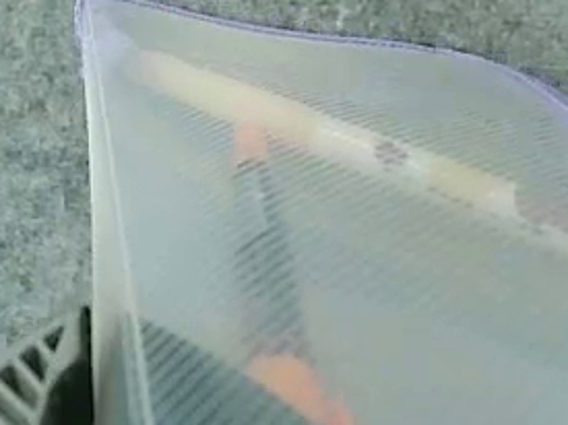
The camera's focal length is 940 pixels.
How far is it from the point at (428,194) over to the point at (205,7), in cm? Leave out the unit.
7.4
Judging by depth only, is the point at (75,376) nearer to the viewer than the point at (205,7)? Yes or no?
Yes.
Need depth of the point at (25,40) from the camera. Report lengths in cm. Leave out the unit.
23.1
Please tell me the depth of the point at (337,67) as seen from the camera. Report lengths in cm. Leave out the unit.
24.3
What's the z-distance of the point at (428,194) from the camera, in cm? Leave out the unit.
22.3
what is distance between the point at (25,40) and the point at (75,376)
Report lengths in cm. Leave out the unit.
13.7
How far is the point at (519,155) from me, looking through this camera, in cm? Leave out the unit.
23.9
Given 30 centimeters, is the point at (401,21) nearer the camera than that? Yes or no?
Yes.
